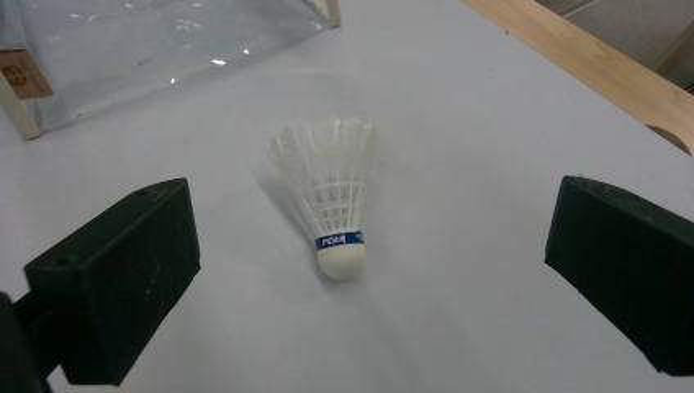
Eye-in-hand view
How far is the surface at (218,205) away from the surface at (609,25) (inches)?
73.6 inches
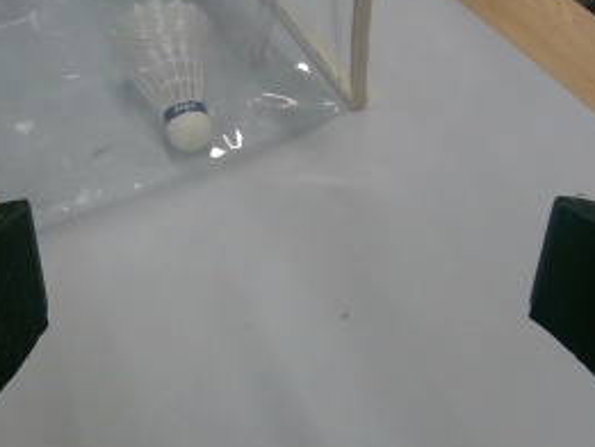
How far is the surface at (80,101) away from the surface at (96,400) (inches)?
7.4 inches
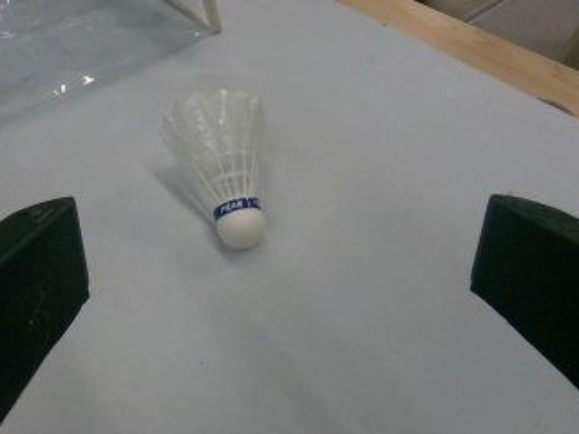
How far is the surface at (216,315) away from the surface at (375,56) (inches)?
10.0 inches
